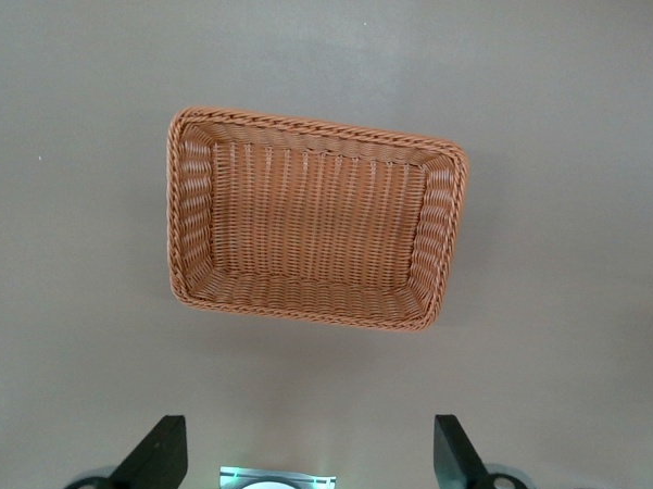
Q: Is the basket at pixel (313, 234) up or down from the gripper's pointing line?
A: up
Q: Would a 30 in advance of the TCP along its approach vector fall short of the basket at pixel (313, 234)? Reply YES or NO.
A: NO
